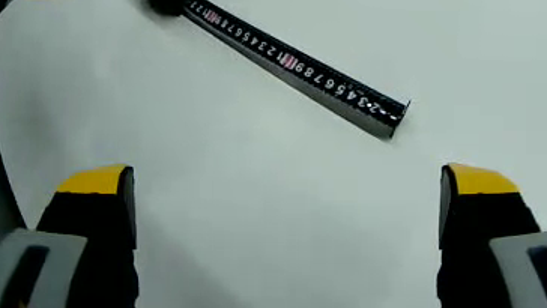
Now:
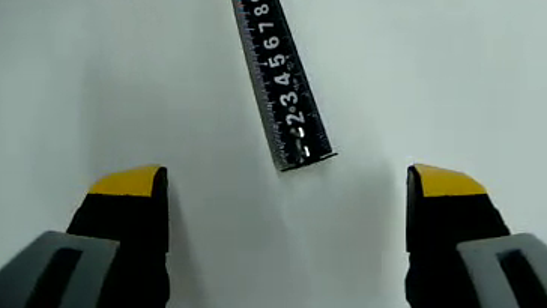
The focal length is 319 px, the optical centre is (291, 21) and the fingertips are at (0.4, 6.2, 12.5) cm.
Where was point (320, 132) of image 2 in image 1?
[393, 103]
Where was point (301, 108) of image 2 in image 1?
[373, 101]
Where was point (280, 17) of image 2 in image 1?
[325, 68]
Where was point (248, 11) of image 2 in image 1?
[302, 77]
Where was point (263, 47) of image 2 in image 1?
[327, 88]
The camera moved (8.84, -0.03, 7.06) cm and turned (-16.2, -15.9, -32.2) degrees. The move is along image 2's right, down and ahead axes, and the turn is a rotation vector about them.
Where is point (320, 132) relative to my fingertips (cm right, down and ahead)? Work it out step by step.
In image 1: (393, 103)
Lens distortion: small
Corrected for the turn = (393, 103) rotated by (16.2, 15.9, 32.2) degrees = (448, 88)
Parallax in x = 448 - 320 = 128 px
Pixels from centre = 448 - 291 = 157 px
Depth = (focal length × move right - pixels from centre × move ahead) / parallax = (319 × 8.84 - 157 × 7.06) / 128 = (2819.96 - 1108.42) / 128 = 1711.54 / 128 = 13.4 cm
Right of the camera ≈ 1.3 cm
Down from the camera ≈ 4.9 cm
Offset = (right, down, depth) - fingertips = (1.3, 4.9, 13.4) - (0.4, 6.2, 12.5) = (0.9, -1.3, 0.9) cm
Would the fingertips close on that exact spot? maybe
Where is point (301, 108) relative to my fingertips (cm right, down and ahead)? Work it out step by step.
In image 1: (373, 101)
Lens distortion: small
Corrected for the turn = (373, 101) rotated by (16.2, 15.9, 32.2) degrees = (430, 74)
Parallax in x = 430 - 301 = 129 px
Pixels from centre = 430 - 291 = 139 px
Depth = (focal length × move right - pixels from centre × move ahead) / parallax = (319 × 8.84 - 139 × 7.06) / 129 = (2819.96 - 981.34) / 129 = 1838.62 / 129 = 14.3 cm
Right of the camera = (x - centre x) × depth / focal length = (301 - 291) × 14.3 / 319 = 0.4 cm
Down from the camera = (y - centre y) × depth / focal length = (108 - 21) × 14.3 / 319 = 3.9 cm
Offset = (right, down, depth) - fingertips = (0.4, 3.9, 14.3) - (0.4, 6.2, 12.5) = (0.0, -2.3, 1.8) cm
Would the fingertips close on that exact spot? no
